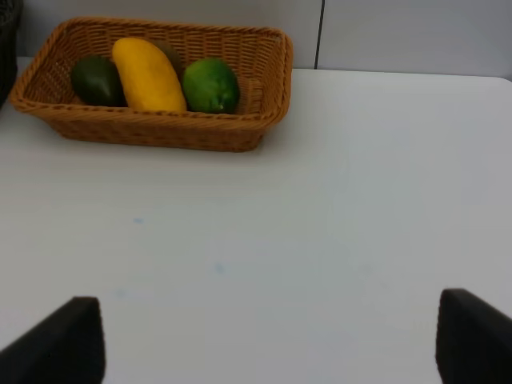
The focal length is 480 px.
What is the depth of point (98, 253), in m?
0.446
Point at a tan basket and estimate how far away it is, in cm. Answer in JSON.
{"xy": [160, 131], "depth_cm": 51.2}
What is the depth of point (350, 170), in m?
0.527
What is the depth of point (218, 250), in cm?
44.9
